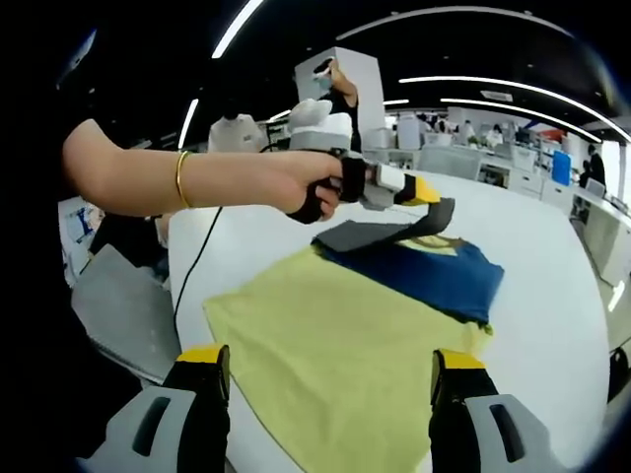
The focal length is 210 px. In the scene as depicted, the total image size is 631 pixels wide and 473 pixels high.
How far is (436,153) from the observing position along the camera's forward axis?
1051 millimetres

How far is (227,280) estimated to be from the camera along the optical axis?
1.204ft

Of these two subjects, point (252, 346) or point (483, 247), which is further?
point (483, 247)

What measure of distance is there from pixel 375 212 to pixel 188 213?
38.49 inches

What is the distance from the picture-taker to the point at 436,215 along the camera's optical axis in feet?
0.81

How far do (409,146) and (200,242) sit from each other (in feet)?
8.49

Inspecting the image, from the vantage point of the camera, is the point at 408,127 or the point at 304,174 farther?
the point at 408,127

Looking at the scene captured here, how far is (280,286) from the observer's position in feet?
1.09

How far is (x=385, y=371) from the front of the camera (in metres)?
0.19

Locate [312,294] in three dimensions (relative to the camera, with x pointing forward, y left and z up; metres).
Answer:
(0.306, 0.021, -0.062)

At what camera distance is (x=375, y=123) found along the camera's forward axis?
2928 millimetres

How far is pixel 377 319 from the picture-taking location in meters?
0.25

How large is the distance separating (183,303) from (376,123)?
11.901ft

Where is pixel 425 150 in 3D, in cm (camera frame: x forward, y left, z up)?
(112.3, -63.8, 66.0)

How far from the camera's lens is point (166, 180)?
0.14 m

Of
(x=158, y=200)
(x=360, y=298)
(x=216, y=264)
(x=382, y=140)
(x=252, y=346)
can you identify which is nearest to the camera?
(x=158, y=200)

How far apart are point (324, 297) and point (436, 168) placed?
114.6 centimetres
